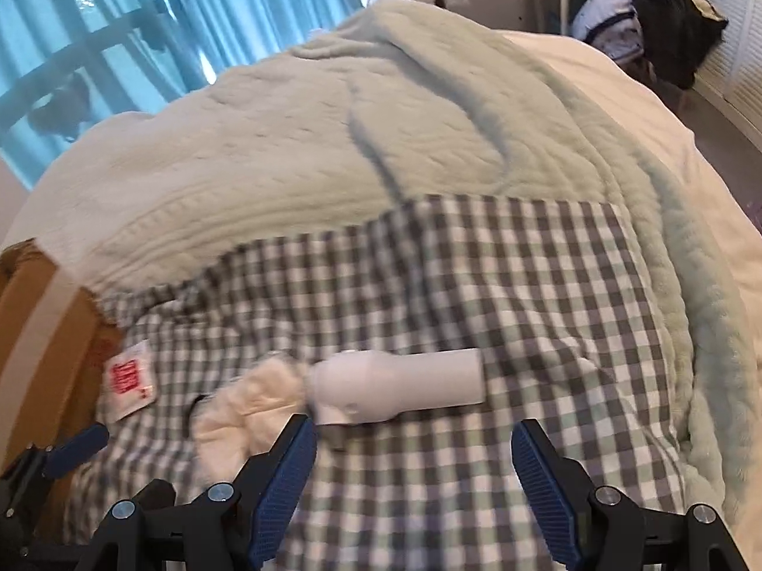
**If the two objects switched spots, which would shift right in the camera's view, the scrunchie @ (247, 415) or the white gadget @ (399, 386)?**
the scrunchie

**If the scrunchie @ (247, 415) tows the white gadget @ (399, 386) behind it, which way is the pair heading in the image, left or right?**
left

